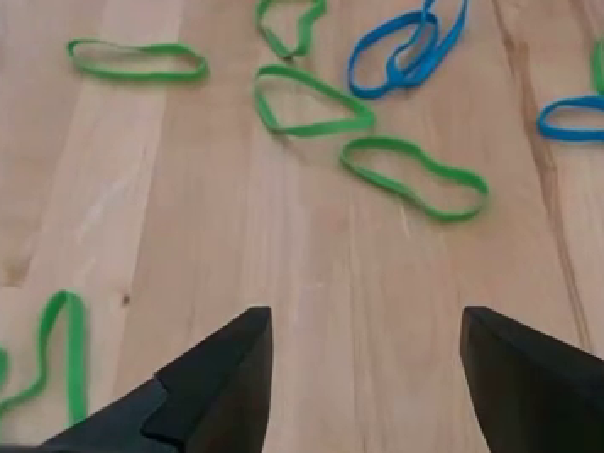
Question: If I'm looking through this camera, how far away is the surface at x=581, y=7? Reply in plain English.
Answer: The depth is 0.332 m.

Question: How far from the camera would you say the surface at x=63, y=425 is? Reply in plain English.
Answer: Maybe 0.204 m.

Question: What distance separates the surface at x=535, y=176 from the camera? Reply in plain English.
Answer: I'd estimate 0.264 m.

